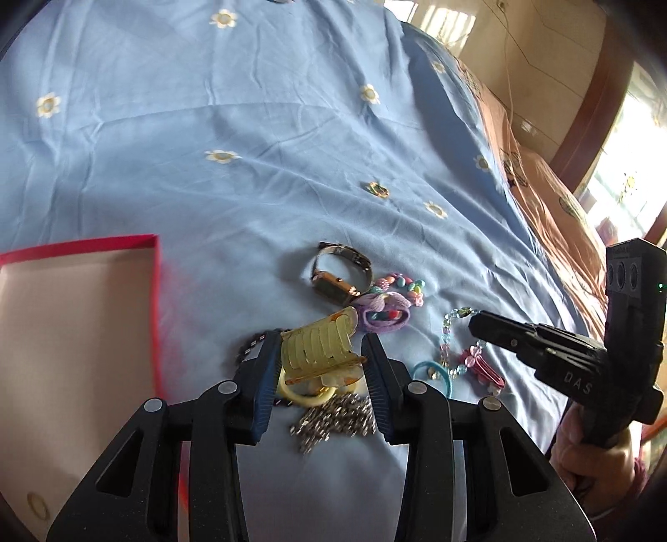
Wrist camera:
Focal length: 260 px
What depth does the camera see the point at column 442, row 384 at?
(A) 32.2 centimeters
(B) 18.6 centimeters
(B)
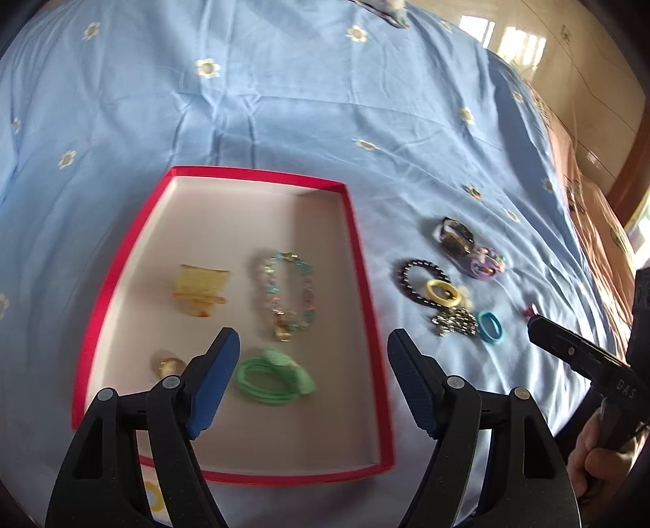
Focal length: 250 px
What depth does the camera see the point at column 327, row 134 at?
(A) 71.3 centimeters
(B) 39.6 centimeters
(B)
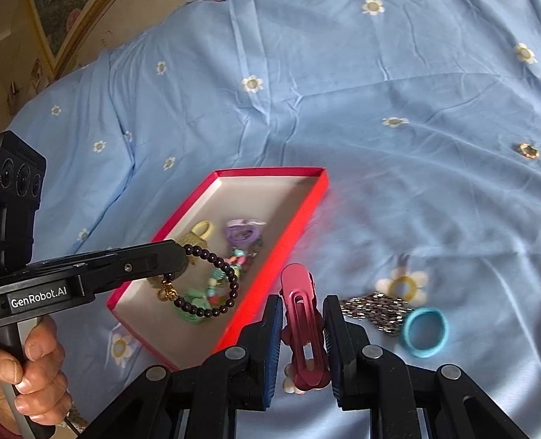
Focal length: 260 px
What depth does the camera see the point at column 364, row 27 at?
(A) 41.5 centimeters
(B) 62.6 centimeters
(A)
